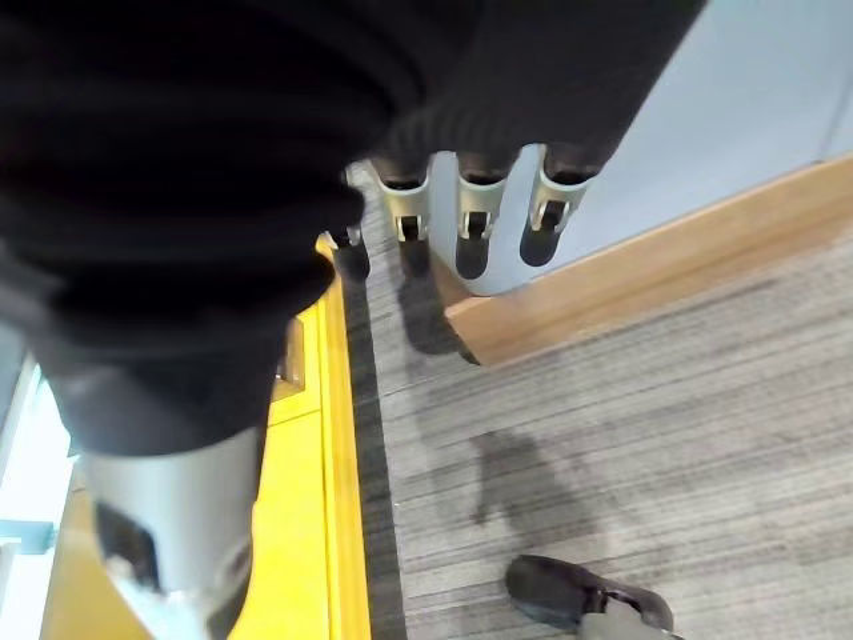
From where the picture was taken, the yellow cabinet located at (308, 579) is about 39.1 cm away.
